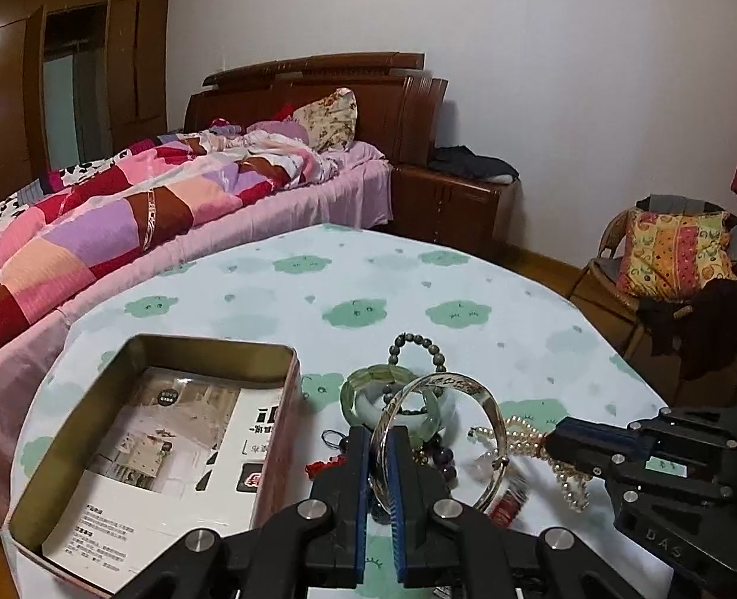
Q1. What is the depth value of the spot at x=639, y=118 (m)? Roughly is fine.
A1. 1.23 m

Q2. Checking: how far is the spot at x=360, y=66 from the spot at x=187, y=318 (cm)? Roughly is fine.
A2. 190 cm

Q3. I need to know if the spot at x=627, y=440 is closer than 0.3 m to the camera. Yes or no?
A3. yes

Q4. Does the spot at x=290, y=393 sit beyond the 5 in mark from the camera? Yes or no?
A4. yes

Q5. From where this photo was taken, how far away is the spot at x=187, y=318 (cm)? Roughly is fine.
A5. 35 cm

